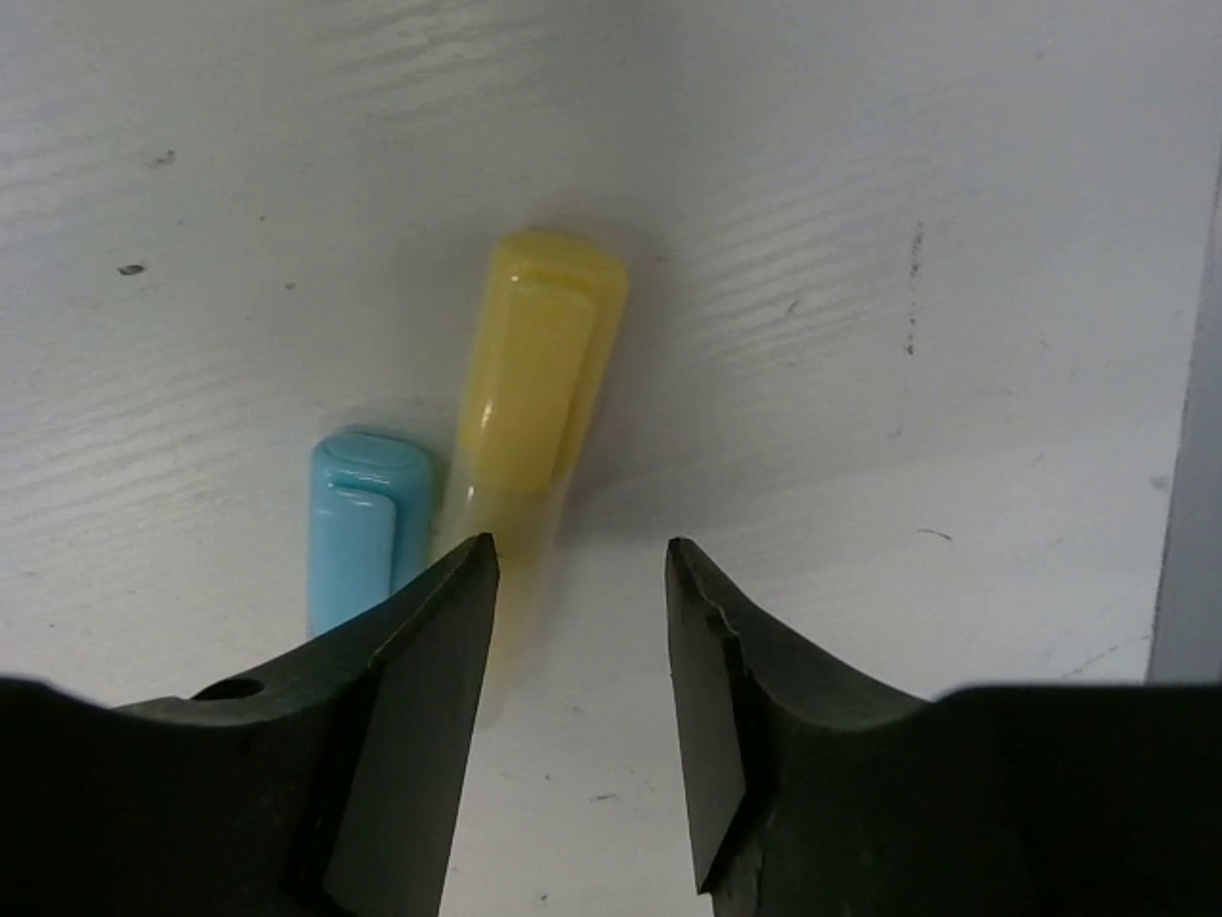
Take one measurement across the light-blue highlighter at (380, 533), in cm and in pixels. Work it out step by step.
Actual size ~ 2.4 cm
Endpoints: (310, 532), (431, 535)
Apparent size = sqrt((431 - 310)**2 + (535 - 532)**2) = 121 px
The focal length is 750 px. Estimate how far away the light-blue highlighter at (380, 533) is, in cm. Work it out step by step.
Depth = focal length * actual size / apparent size = 750 * 2.4 / 121 = 14.9 cm
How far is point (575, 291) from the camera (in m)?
0.127
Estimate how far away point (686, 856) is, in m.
0.233
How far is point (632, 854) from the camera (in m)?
0.231
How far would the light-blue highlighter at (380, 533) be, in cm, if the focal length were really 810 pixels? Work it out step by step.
Depth = focal length * actual size / apparent size = 810 * 2.4 / 121 = 16.1 cm
